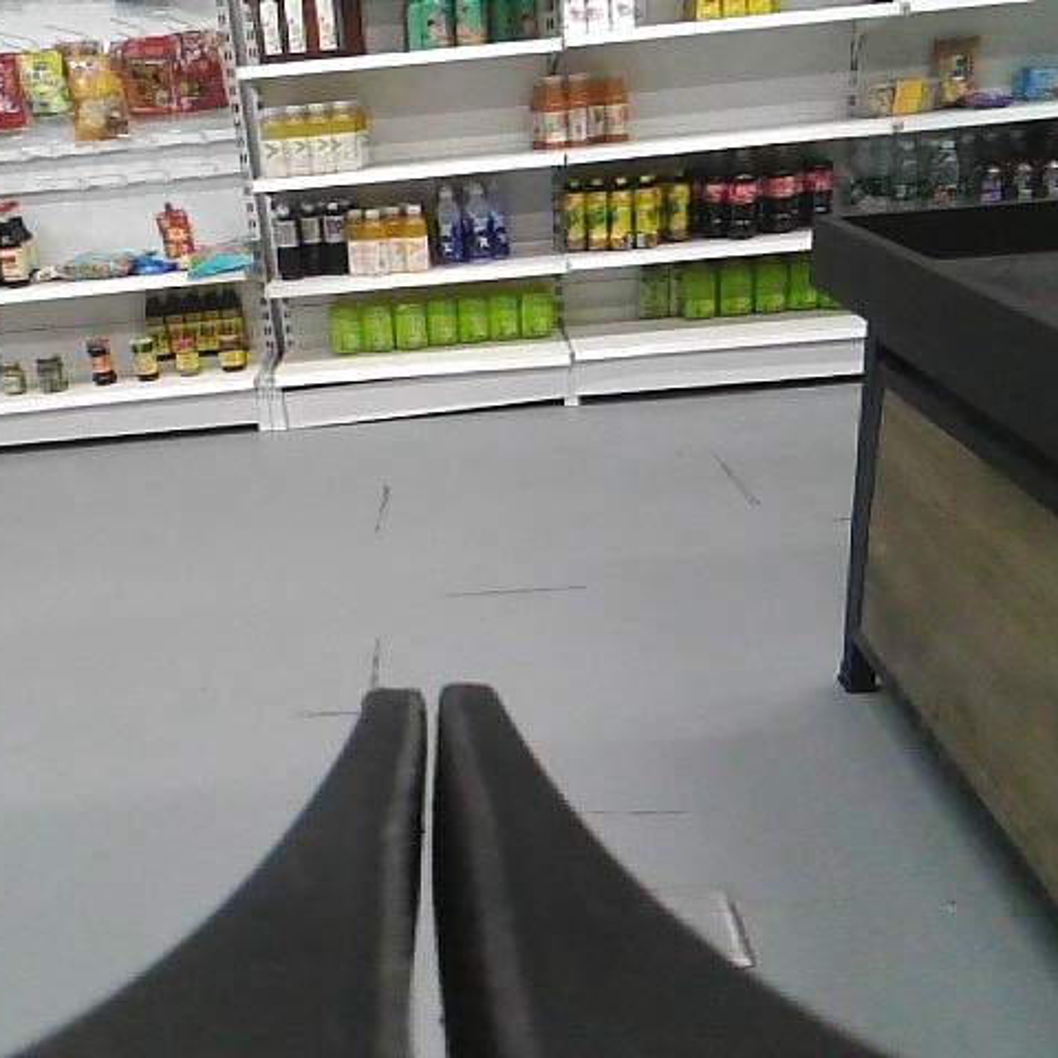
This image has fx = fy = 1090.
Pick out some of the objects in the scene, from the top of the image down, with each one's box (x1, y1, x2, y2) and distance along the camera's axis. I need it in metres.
1. orange bottle: [604, 75, 630, 143], 3.144 m
2. white shelf: [564, 119, 893, 168], 3.053 m
3. white shelf: [251, 150, 566, 194], 3.092 m
4. white shelf: [566, 229, 813, 273], 3.154 m
5. white shelf: [267, 253, 566, 300], 3.173 m
6. green bottle: [754, 256, 789, 313], 3.314 m
7. green bottle: [719, 260, 756, 317], 3.351 m
8. green bottle: [681, 262, 719, 320], 3.331 m
9. green bottle: [456, 291, 489, 342], 3.337 m
10. green bottle: [428, 298, 458, 346], 3.341 m
11. green bottle: [331, 302, 366, 355], 3.360 m
12. white shelf: [566, 311, 866, 361], 3.296 m
13. white shelf: [273, 335, 571, 390], 3.335 m
14. small glass jar: [35, 355, 68, 392], 3.279 m

